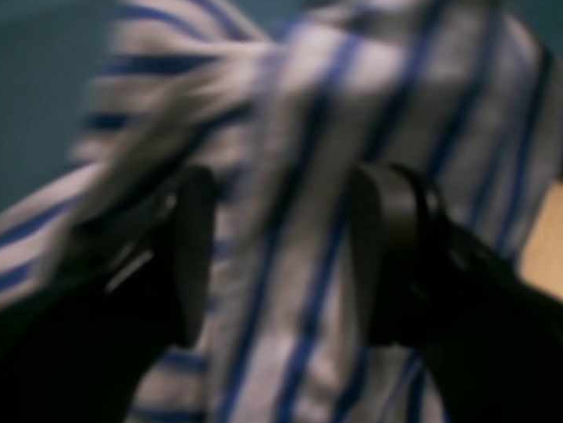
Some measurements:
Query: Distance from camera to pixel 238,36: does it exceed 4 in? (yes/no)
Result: Yes
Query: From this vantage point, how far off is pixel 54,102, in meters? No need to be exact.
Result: 0.20 m
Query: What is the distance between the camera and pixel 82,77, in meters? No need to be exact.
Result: 0.20 m
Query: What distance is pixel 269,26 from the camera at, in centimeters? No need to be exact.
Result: 22 cm
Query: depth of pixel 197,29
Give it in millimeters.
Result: 199 mm
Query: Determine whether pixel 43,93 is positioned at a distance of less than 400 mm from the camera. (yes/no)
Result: Yes
